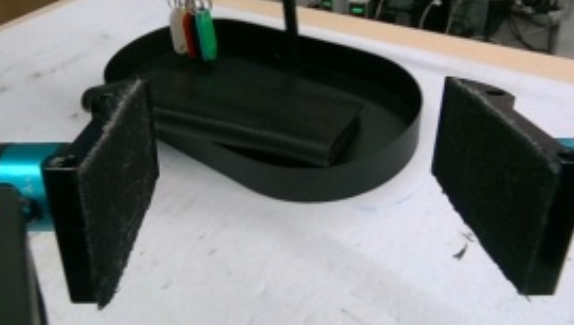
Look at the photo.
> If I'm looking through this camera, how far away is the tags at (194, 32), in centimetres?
Roughly 43.3 centimetres.
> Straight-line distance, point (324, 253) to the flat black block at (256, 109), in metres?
Roughly 0.108 metres.
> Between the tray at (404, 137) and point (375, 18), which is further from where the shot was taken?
Point (375, 18).
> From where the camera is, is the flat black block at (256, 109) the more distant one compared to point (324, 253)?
Yes.
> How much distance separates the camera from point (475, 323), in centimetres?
Roughly 22.9 centimetres.
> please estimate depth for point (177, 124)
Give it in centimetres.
Roughly 30.4 centimetres.
